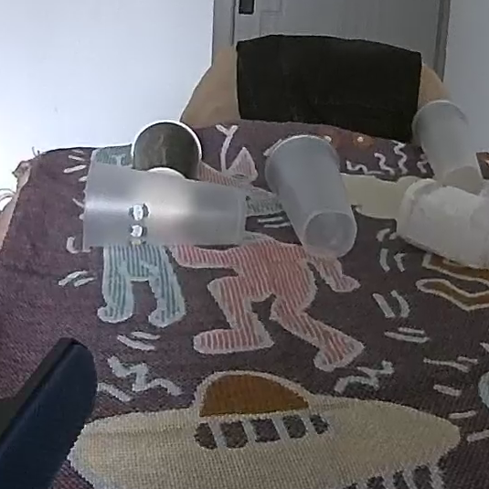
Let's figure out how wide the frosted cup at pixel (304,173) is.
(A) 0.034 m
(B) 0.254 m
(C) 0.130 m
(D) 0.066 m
D
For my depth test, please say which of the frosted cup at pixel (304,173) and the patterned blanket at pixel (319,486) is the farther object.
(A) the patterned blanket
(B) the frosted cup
B
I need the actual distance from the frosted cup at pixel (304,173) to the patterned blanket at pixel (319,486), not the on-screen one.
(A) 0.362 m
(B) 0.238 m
A
